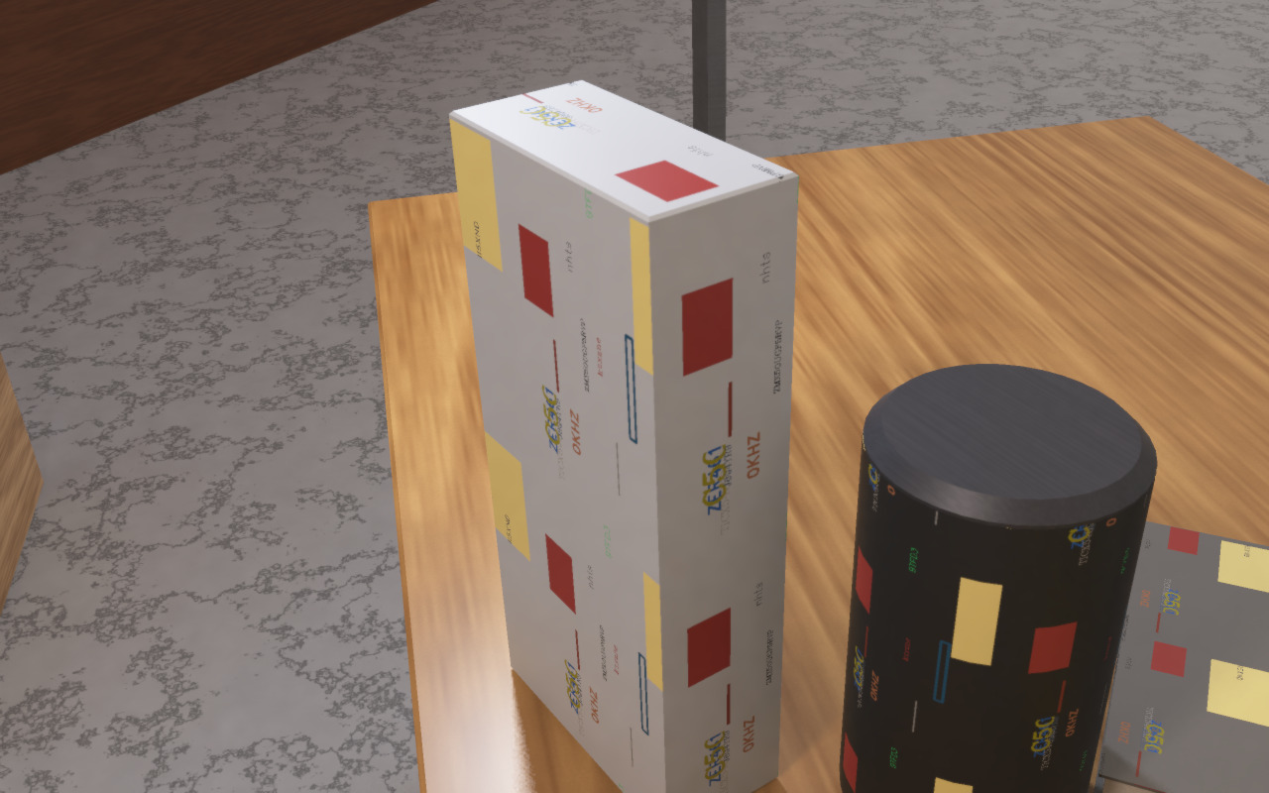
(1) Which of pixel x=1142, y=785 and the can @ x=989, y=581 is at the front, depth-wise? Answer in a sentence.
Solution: Looking at pixel x=1142, y=785 and the can @ x=989, y=581, what sits nearer the lens is the can @ x=989, y=581.
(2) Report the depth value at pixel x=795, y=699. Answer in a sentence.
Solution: The z-distance from the camera to pixel x=795, y=699 is 0.392 metres.
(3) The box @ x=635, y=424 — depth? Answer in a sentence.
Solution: Along the camera's viewing axis, the box @ x=635, y=424 is 0.285 metres out.
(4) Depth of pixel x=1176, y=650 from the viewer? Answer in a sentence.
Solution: From the viewpoint of this photo, pixel x=1176, y=650 is 0.381 metres away.
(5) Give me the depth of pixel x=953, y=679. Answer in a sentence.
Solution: The distance from the camera to pixel x=953, y=679 is 0.297 metres.
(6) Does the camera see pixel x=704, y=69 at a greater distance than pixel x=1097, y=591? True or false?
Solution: true
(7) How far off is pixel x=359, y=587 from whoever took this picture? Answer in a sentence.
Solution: The depth of pixel x=359, y=587 is 1.627 metres.
